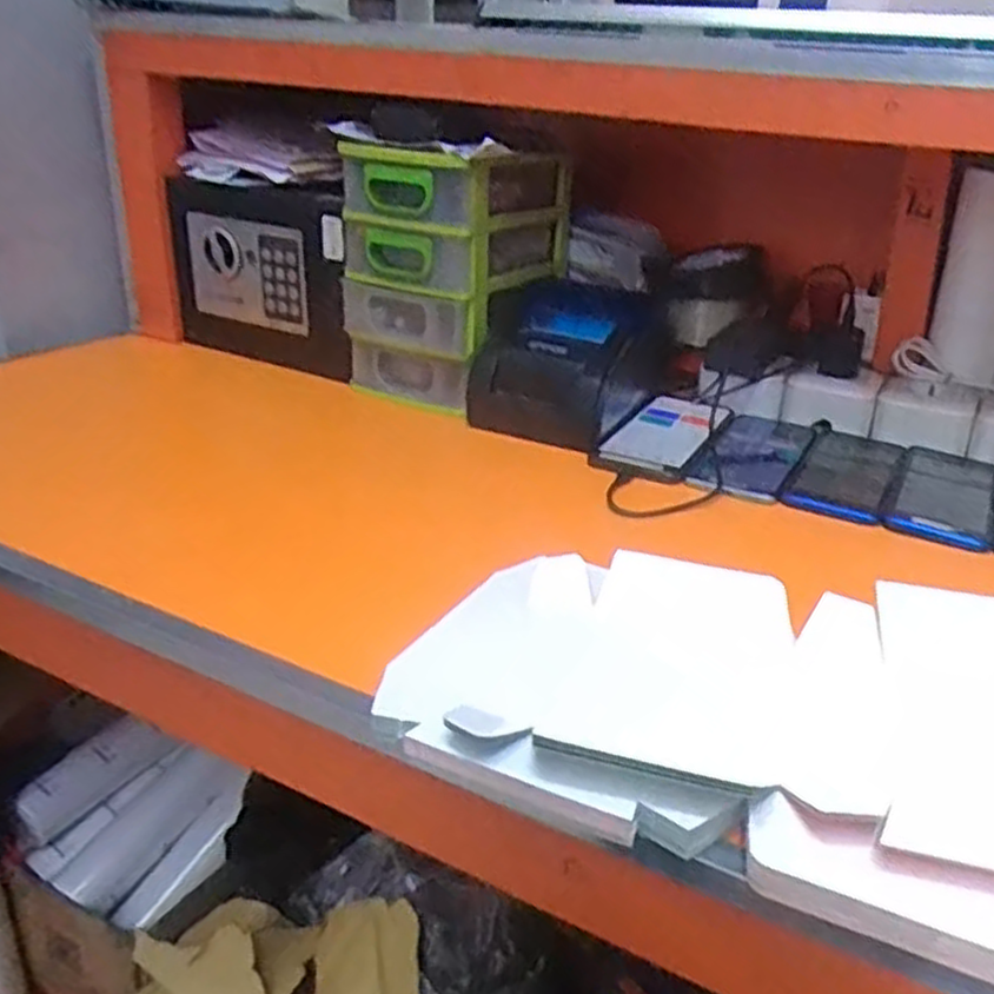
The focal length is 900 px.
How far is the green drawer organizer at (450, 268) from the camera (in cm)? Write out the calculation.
Endpoints: (454, 148), (454, 411)
Actual size ≈ 24.5 cm
Size in the image = 411 - 148 = 263 px
Distance = focal length × actual size / size in the image = 900 × 24.5 / 263 = 83.8 cm
